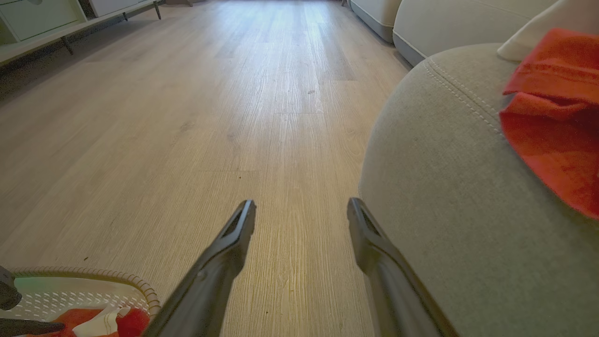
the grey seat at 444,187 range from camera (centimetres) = 18.3
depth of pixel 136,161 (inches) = 25.9
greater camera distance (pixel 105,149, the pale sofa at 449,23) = pale sofa at 449,23
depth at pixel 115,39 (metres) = 1.640
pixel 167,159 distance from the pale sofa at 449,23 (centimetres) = 106.7
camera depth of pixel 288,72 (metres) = 1.150
